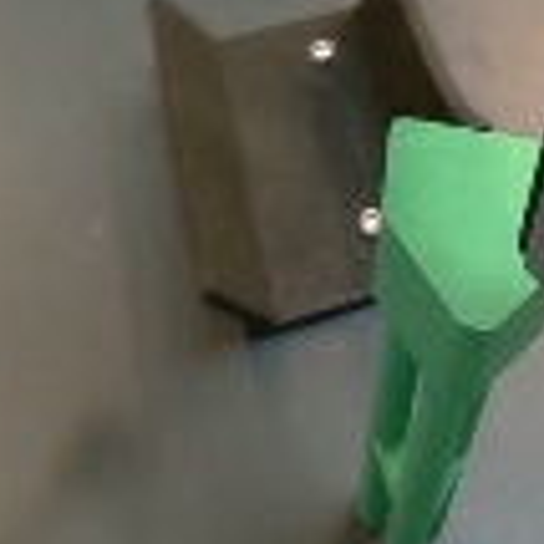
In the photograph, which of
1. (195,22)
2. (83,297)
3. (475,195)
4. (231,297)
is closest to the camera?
(475,195)

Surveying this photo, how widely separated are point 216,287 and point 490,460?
0.113 m

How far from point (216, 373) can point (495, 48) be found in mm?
185

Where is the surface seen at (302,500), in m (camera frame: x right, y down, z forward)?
(0.012, 0.062, 0.293)

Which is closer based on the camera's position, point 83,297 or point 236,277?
point 236,277

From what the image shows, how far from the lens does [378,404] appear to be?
0.760 feet

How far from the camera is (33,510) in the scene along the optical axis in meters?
0.295

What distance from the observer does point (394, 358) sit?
0.214m

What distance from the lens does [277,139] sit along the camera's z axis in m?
0.352

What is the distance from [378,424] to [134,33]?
0.711 ft

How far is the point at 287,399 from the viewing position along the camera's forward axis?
309mm

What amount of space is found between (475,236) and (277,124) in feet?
0.674

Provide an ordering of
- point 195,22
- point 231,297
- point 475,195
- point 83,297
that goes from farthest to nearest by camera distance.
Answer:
point 195,22 → point 83,297 → point 231,297 → point 475,195

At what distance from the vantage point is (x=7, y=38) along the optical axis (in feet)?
1.273

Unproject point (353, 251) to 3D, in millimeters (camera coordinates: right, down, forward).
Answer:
(34, -7, 328)

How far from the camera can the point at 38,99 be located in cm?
37.3

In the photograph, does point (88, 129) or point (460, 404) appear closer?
point (460, 404)

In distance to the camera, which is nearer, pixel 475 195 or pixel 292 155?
pixel 475 195

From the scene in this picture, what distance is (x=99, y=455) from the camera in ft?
0.992

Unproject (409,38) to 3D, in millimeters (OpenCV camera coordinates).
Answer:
(56, -71, 314)

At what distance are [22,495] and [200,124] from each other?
126mm

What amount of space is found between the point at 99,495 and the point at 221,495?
0.144 feet

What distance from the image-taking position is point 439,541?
0.937ft
